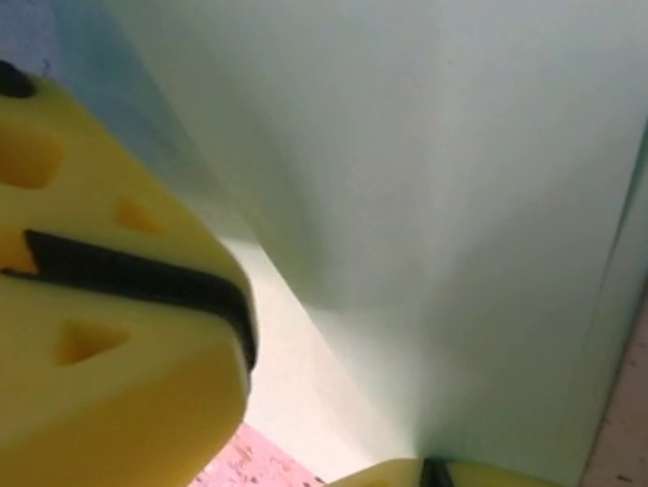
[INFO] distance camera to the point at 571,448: 7 cm
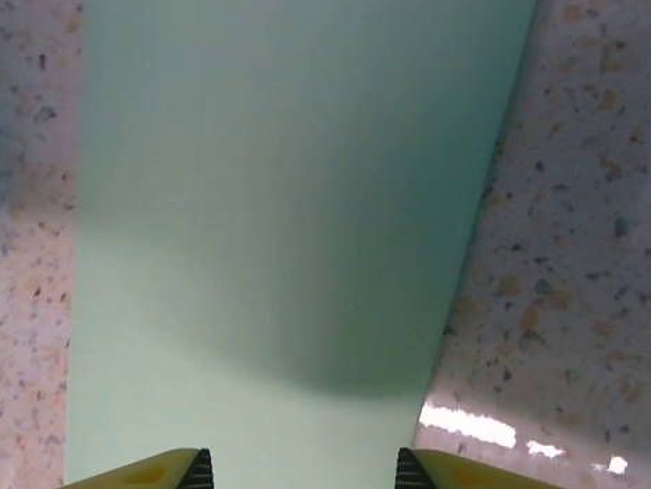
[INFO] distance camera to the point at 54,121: 13 cm
